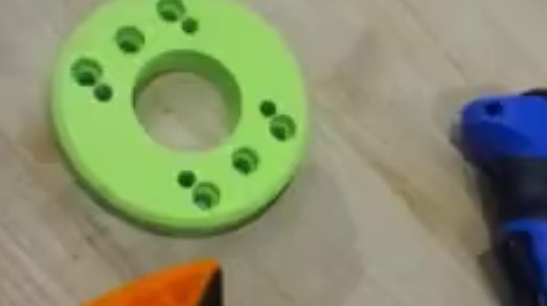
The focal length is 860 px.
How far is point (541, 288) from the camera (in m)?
0.322
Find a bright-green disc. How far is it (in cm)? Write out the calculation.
Location: (169, 31)
Endpoints: (52, 110), (307, 110)
Span in pixels = 307 − 52 = 255 px
Actual span ≈ 8.7 cm
Depth = focal length × actual span ÷ span in pixels = 860 × 8.7 ÷ 255 = 29.3 cm
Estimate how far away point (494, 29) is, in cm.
37.4
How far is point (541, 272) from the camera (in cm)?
32.2
